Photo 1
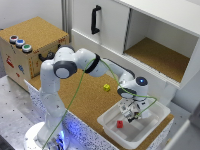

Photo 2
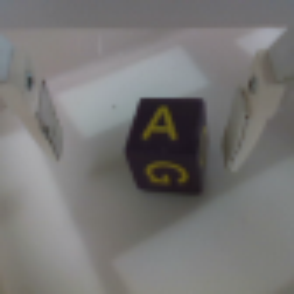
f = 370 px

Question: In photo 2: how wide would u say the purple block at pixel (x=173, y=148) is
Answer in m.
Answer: 0.030 m

